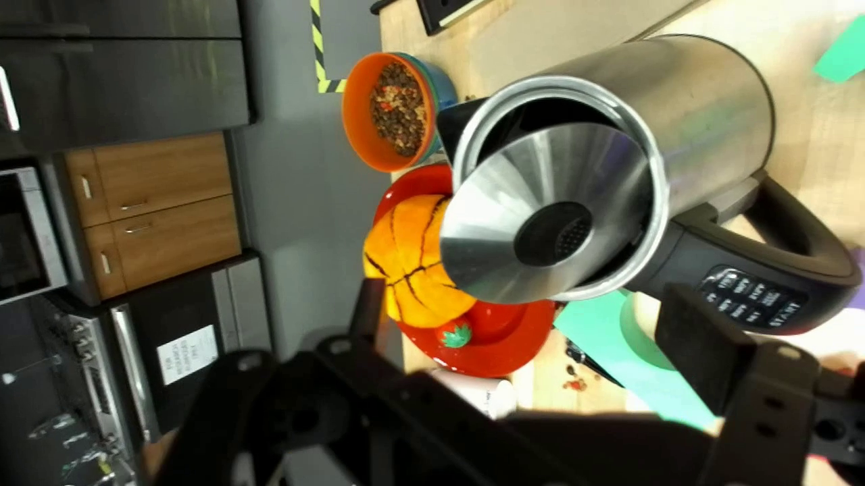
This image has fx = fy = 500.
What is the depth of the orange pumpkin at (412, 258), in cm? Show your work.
True size ≈ 13.6 cm
Edges: (399, 203), (430, 327)
Size in the image = sqrt((430 - 399)^2 + (327 - 203)^2) = 128 px
Depth = focal length * true size / size in the image = 500 * 13.6 / 128 = 53.1 cm
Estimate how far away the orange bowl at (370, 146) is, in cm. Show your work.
True size ≈ 12.0 cm
Edges: (388, 52), (388, 171)
Size in the image = 171 - 52 = 119 px
Depth = focal length * true size / size in the image = 500 * 12.0 / 119 = 50.4 cm
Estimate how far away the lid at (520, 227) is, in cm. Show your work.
True size ≈ 10.1 cm
Edges: (447, 272), (643, 153)
Size in the image = sqrt((643 - 447)^2 + (272 - 153)^2) = 229 px
Depth = focal length * true size / size in the image = 500 * 10.1 / 229 = 22.1 cm
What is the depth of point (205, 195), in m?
2.45
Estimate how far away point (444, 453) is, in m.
0.08
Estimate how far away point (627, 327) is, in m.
0.46
